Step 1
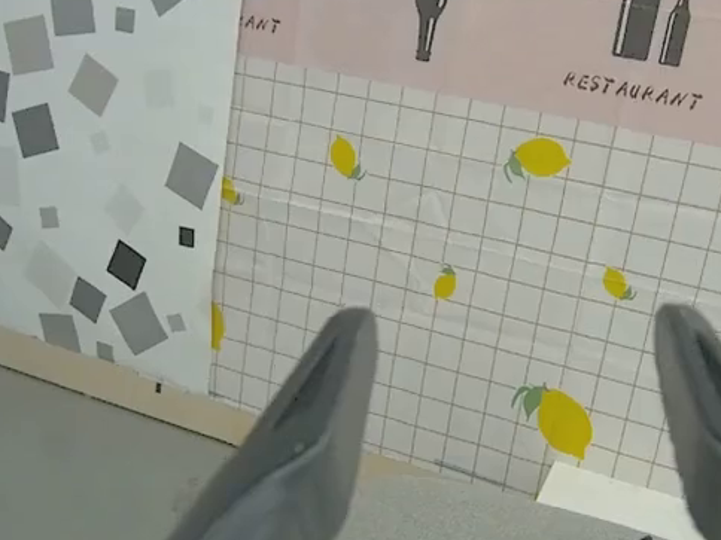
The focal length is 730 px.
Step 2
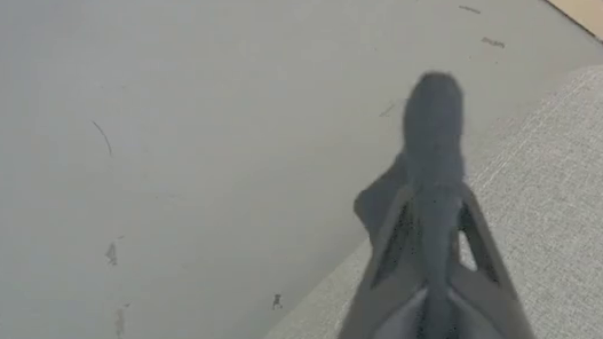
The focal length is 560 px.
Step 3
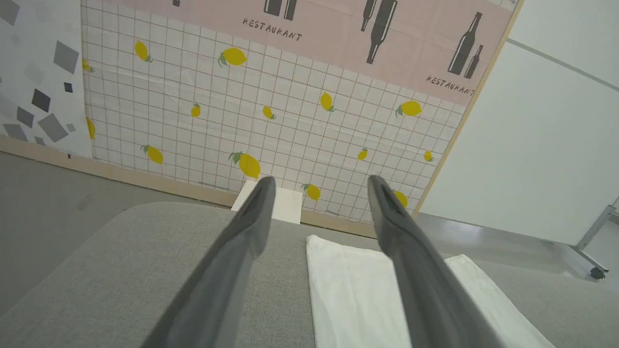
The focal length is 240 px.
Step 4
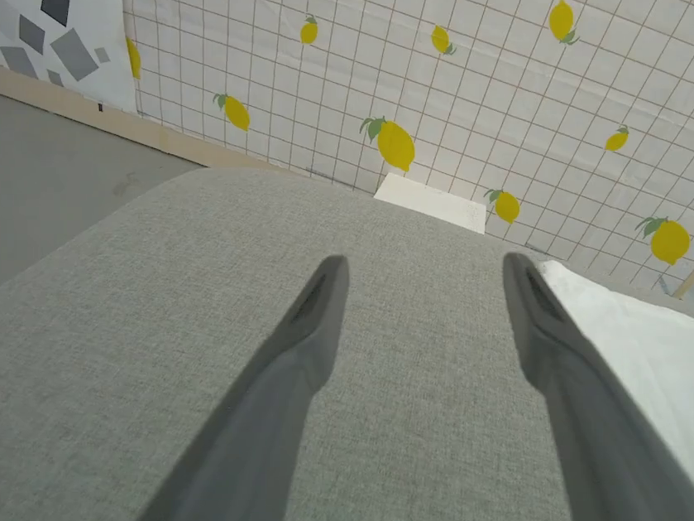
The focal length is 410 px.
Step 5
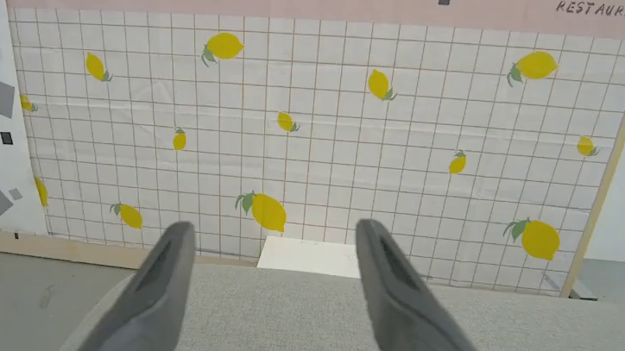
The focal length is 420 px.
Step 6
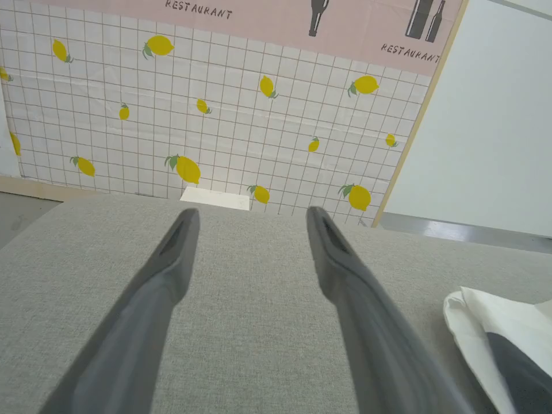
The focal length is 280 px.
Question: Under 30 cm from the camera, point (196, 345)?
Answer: yes

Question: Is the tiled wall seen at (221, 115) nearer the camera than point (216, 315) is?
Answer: no

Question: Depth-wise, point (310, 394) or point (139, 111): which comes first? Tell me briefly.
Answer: Point (310, 394), I think.

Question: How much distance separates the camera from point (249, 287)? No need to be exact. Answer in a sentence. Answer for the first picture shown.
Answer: The camera is 120 cm from point (249, 287).

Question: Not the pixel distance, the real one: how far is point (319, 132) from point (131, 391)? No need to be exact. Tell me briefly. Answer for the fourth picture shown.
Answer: About 74 cm, straight-line.

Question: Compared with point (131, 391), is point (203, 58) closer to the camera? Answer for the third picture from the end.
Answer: no

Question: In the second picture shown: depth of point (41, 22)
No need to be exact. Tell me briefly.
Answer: 87 cm from the camera.

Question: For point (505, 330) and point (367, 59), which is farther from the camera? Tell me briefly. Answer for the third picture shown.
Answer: Point (367, 59).

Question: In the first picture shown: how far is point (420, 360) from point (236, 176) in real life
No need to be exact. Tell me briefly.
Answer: Roughly 40 cm.

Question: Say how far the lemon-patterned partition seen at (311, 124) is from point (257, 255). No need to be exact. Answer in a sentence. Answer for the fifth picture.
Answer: I get 35 cm.

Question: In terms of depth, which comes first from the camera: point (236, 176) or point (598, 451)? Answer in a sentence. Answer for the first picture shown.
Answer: That's point (598, 451).

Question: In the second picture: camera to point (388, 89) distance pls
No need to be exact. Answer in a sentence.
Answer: Point (388, 89) sits about 82 cm away.

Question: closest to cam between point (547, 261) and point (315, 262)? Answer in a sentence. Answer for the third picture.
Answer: That would be point (315, 262).

